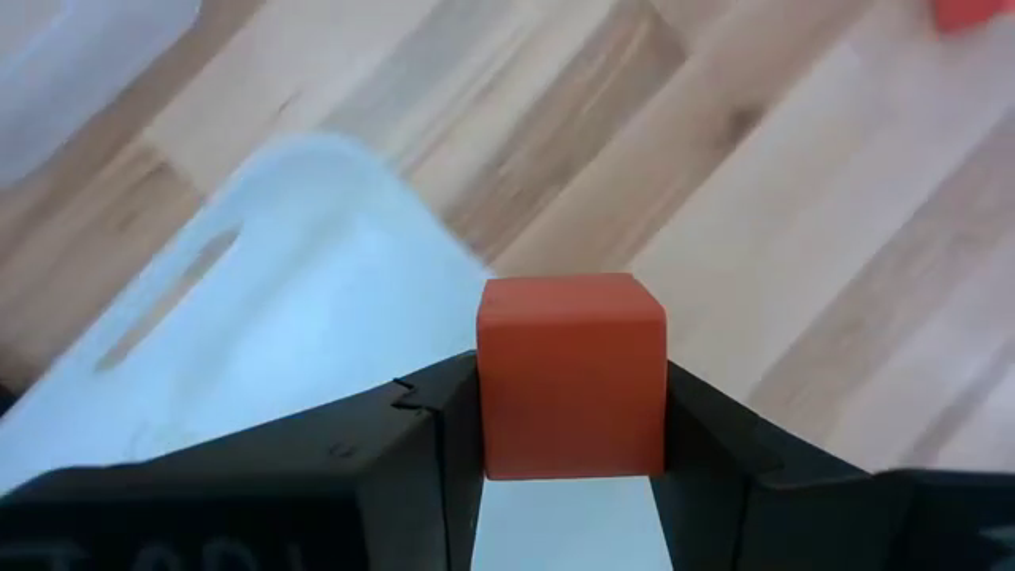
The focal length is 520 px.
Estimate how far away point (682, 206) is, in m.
0.237
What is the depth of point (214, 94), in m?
0.200
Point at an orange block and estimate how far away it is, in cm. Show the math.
Position in the image: (568, 330)
Endpoints: (481, 379), (665, 373)
Apparent size = √((665 − 481)² + (379 − 373)²) = 184 px
Actual size ≈ 3.0 cm
Distance from the camera = focal length × actual size ÷ apparent size = 520 × 3.0 ÷ 184 = 8.5 cm
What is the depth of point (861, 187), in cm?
25.2
